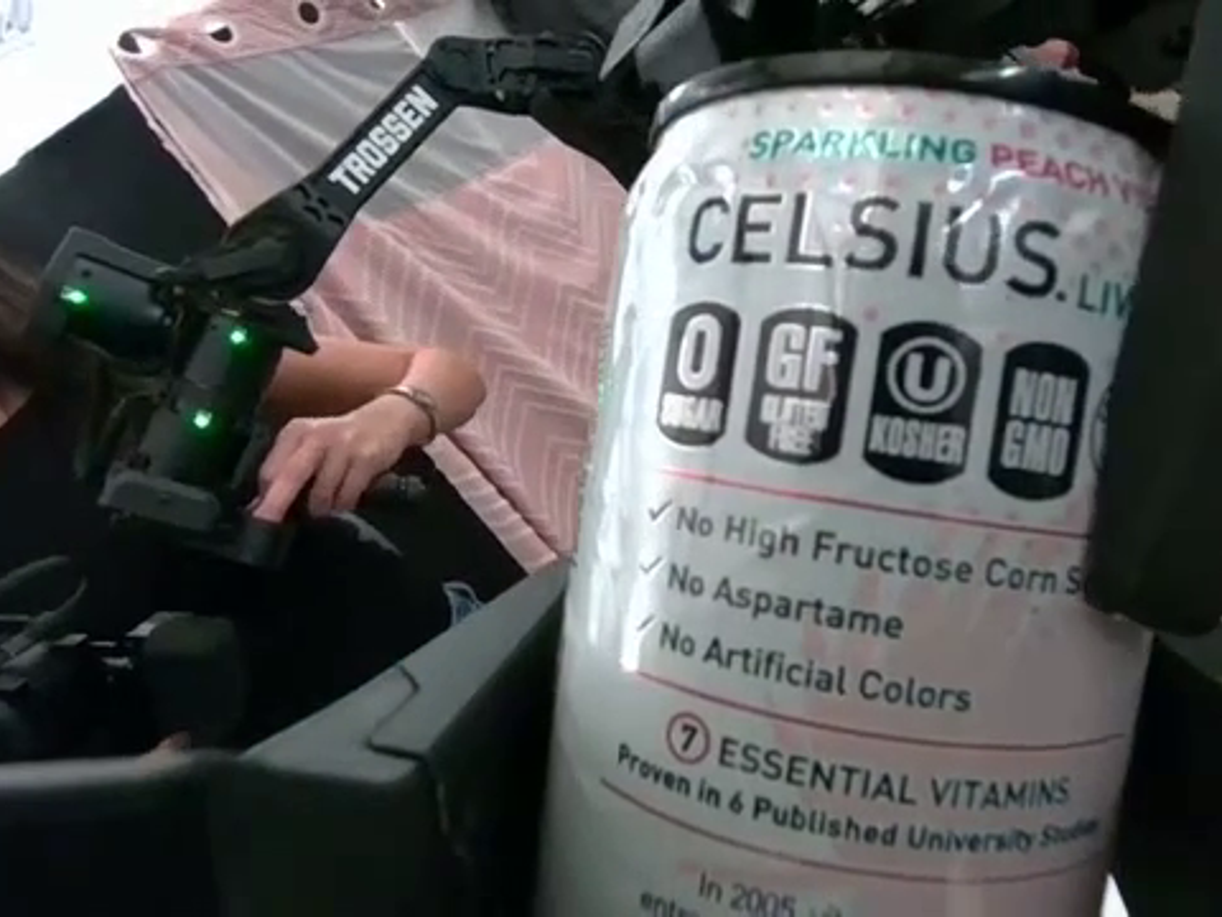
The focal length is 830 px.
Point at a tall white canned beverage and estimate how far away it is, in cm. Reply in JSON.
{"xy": [851, 683], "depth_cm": 6.2}
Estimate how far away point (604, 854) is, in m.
0.068
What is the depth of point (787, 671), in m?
0.063
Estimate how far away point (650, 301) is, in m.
0.072
